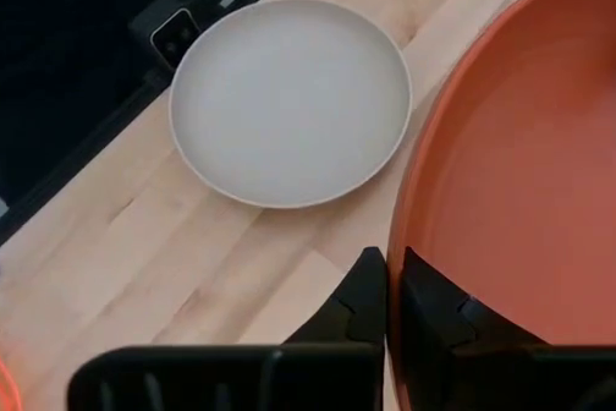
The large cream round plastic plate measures 19 cm across.
